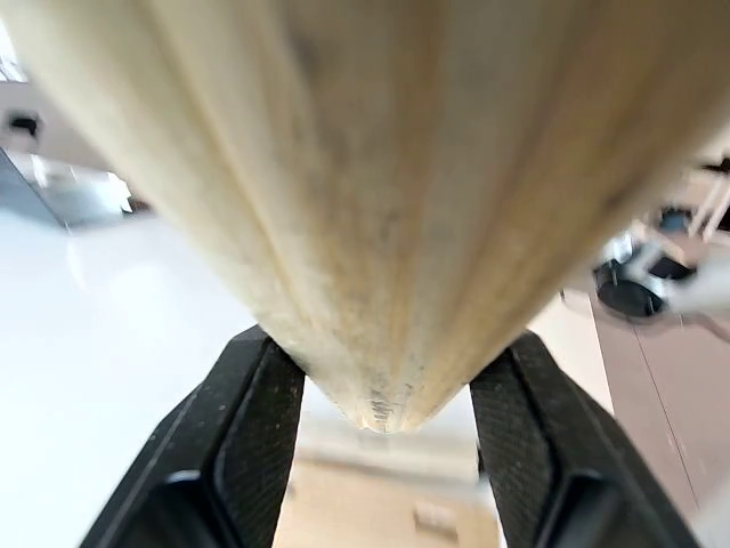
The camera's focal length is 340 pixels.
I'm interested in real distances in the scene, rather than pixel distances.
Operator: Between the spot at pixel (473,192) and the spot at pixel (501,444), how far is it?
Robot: ~2.2 inches
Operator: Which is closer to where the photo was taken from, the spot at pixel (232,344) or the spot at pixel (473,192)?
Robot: the spot at pixel (473,192)
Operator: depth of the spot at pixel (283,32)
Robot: ~1.2 inches
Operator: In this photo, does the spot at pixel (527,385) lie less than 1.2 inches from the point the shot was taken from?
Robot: no
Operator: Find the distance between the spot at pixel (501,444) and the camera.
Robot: ~2.8 inches
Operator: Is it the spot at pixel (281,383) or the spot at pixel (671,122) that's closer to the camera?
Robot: the spot at pixel (671,122)
